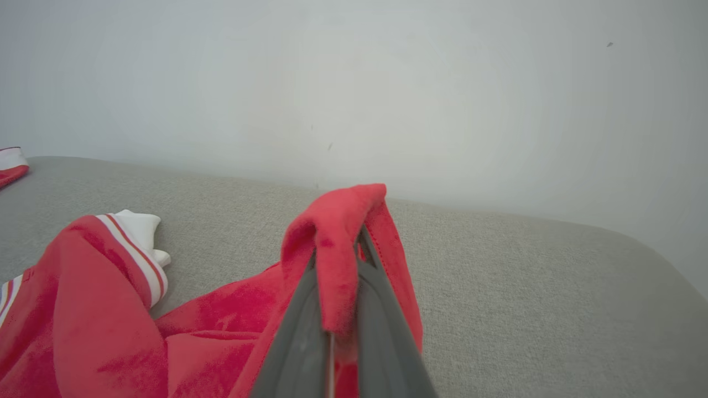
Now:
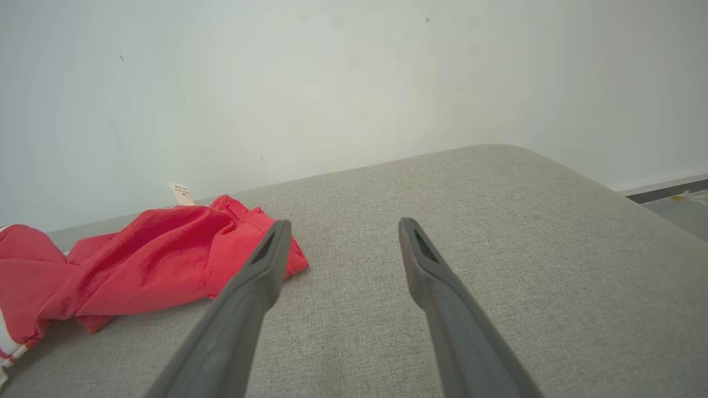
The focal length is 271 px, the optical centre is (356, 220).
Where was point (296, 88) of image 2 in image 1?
[400, 80]
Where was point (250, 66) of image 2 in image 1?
[354, 37]
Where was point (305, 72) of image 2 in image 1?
[419, 64]
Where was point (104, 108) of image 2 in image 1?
[174, 42]
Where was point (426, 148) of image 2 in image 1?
[530, 197]
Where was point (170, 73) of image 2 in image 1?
[256, 20]
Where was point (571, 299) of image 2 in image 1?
out of view
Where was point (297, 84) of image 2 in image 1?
[403, 76]
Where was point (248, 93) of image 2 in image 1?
[341, 70]
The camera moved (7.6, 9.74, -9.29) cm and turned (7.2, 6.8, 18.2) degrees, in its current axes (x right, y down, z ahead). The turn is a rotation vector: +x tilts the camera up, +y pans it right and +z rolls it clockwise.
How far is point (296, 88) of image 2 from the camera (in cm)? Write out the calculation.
Match in image 1: (400, 80)
Lens distortion: small
With the camera's turn undone = (400, 80) rotated by (-7.2, -6.8, -18.2) degrees = (329, 119)
Parallax in x = 329 - 296 = 33 px
Pixels from centre = 329 - 356 = -27 px
Depth = (focal length × move right - pixels from centre × move ahead) / parallax = (271 × 7.6 - (-27) × (-9.29)) / 33 = (2059.6 - 250.83) / 33 = 1808.77 / 33 = 54.8 cm
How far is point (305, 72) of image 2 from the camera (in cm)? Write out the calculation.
Match in image 1: (419, 64)
Lens distortion: small
With the camera's turn undone = (419, 64) rotated by (-7.2, -6.8, -18.2) degrees = (341, 101)
Parallax in x = 341 - 305 = 36 px
Pixels from centre = 341 - 356 = -15 px
Depth = (focal length × move right - pixels from centre × move ahead) / parallax = (271 × 7.6 - (-15) × (-9.29)) / 36 = (2059.6 - 139.35) / 36 = 1920.25 / 36 = 53.3 cm
